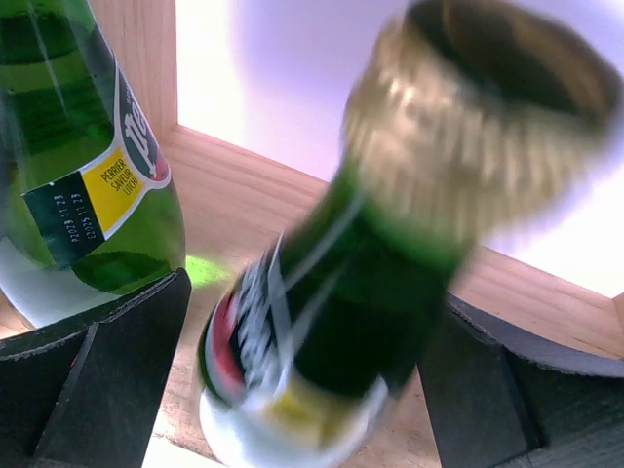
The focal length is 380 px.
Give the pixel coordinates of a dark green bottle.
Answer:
[341,293]

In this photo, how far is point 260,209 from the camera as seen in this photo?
0.261 m

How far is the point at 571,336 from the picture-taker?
26.4 centimetres

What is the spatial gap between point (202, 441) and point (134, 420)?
7.6 centimetres

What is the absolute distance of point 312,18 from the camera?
0.769ft

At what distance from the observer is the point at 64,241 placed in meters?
0.109

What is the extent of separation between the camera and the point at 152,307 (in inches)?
4.59

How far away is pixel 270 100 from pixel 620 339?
1.022 ft

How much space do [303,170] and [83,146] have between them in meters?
0.231

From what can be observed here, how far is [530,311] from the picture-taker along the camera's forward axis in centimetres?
26.7

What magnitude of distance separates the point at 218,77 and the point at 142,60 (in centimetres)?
6.0

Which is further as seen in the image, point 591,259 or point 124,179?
point 591,259

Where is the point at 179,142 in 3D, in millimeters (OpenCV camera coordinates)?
(-98, -70, 285)

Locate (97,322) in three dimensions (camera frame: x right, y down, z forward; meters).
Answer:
(-0.051, 0.021, 0.091)

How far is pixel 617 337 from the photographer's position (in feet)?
0.906

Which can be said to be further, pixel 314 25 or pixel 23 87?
pixel 314 25

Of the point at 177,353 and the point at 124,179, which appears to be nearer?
the point at 124,179

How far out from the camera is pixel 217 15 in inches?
9.76
